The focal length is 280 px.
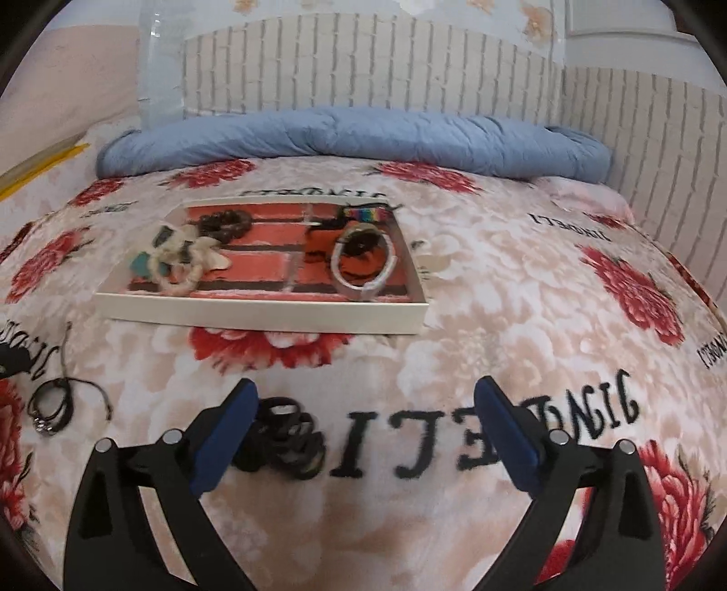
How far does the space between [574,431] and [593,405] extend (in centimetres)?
4.1

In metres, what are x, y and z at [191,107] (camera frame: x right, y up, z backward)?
(-0.834, 0.922, -0.920)

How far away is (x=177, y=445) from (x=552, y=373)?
25.9 centimetres

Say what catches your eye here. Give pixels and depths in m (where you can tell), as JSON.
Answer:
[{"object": "white brick-pattern wall", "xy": [364, 68], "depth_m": 0.892}, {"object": "shallow white tray", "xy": [264, 312], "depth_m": 0.209}, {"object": "black bead bracelet", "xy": [284, 439]}, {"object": "silver bangle", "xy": [361, 264]}, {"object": "rolled blue quilt", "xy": [355, 137], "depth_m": 0.720}]

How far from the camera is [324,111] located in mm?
769

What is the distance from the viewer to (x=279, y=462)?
0.12 meters

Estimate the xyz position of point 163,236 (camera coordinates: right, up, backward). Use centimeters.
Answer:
(-23.9, 7.3, -26.3)

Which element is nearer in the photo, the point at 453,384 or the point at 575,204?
the point at 453,384

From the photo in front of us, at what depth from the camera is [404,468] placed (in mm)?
145

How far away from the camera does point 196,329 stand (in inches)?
8.51

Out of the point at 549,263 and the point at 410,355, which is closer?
the point at 410,355

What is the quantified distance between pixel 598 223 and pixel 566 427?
2.485 feet

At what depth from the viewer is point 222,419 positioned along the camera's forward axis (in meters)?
0.08

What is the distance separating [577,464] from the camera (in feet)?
0.16

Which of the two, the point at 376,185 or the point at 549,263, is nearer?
the point at 549,263

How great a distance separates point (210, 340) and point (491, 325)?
254 millimetres

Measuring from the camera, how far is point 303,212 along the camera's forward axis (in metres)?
0.40

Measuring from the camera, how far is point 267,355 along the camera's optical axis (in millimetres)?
207
